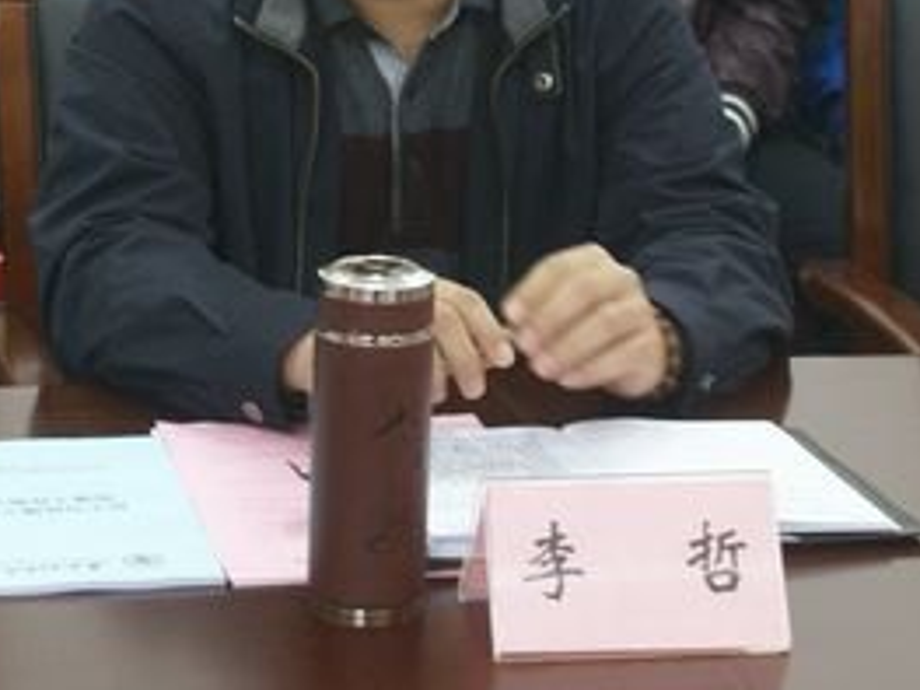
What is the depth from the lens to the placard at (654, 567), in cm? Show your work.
Edges: (480, 569), (783, 558)
Physical size parallel to the image plane ≈ 17.6 cm
Size in the image = √((783 − 480)² + (569 − 558)²) = 303 px
Focal length ≈ 3250 px
Depth = focal length × physical size ÷ size in the image = 3250 × 17.6 ÷ 303 = 188.8 cm
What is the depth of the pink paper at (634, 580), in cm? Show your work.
Edges: (482, 570), (783, 561)
Physical size parallel to the image plane ≈ 17.5 cm
Size in the image = √((783 − 482)² + (570 − 561)²) = 301 px
Depth = focal length × physical size ÷ size in the image = 3250 × 17.5 ÷ 301 = 189.0 cm
